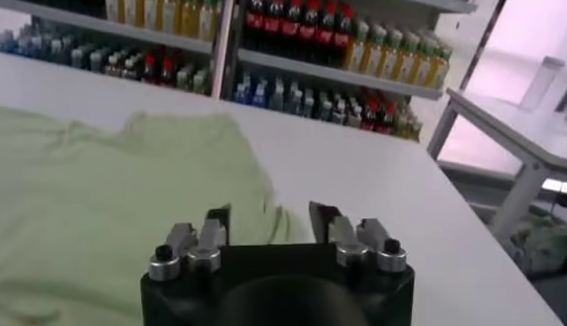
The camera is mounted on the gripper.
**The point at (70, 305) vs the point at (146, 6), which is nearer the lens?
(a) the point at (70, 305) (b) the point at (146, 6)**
(a)

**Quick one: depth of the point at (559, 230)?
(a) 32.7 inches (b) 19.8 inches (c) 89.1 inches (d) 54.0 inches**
(d)

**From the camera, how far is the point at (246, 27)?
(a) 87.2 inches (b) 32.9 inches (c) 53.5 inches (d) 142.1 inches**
(c)

